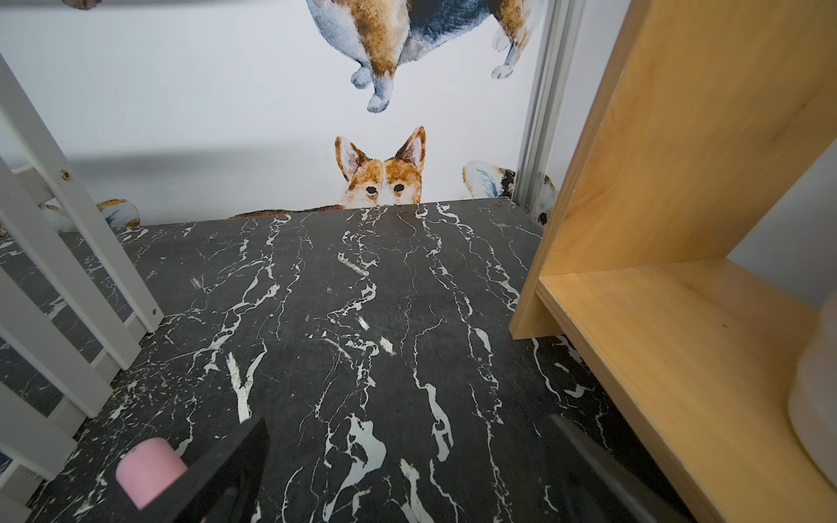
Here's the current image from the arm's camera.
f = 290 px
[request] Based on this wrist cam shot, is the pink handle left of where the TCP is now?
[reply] yes
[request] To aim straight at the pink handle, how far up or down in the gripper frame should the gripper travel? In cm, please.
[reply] 8.3 cm down
